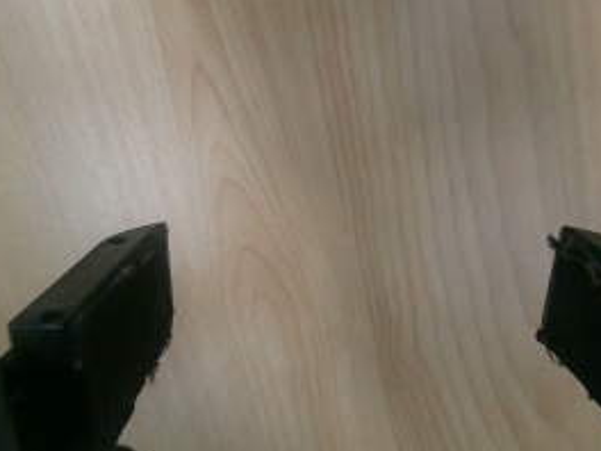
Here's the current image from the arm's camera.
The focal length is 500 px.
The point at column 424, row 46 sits 20.0 cm from the camera.
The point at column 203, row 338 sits 22.0 cm from the camera.
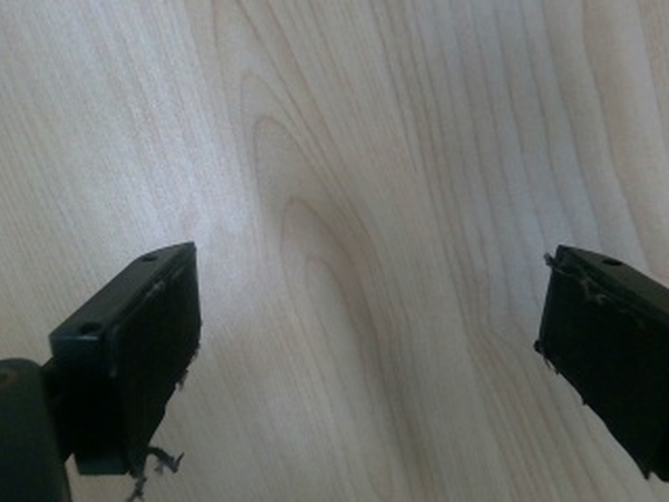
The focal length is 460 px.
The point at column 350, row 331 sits 16.9 cm from the camera.
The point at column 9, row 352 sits 16.6 cm from the camera.
